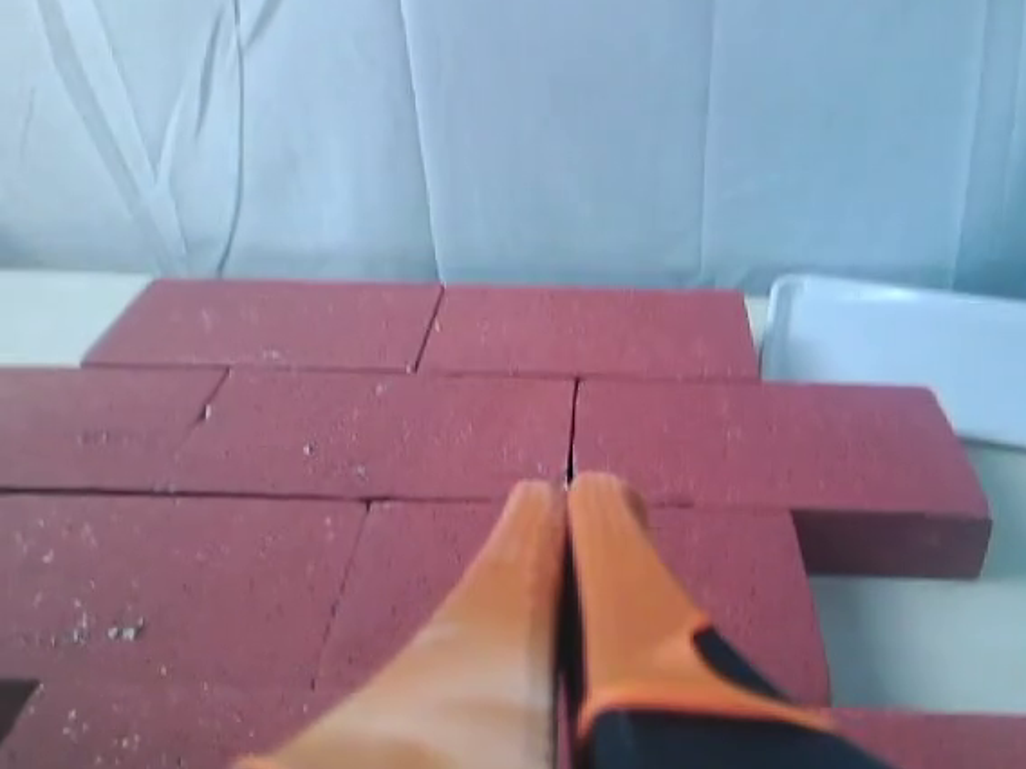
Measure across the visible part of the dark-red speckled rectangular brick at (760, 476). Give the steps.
True size ≈ 22.0 cm
Edge pixels: (596, 470), (978, 484)
Size in the image = sqrt((978 - 596)^2 + (484 - 470)^2) = 382 px
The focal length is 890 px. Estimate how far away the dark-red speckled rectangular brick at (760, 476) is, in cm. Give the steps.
Depth = focal length * true size / size in the image = 890 * 22.0 / 382 = 51.3 cm
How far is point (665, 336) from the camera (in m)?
0.652
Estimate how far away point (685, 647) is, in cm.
7.8
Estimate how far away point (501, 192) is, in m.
0.814
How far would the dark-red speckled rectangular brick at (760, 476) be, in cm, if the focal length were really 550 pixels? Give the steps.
Depth = focal length * true size / size in the image = 550 * 22.0 / 382 = 31.7 cm
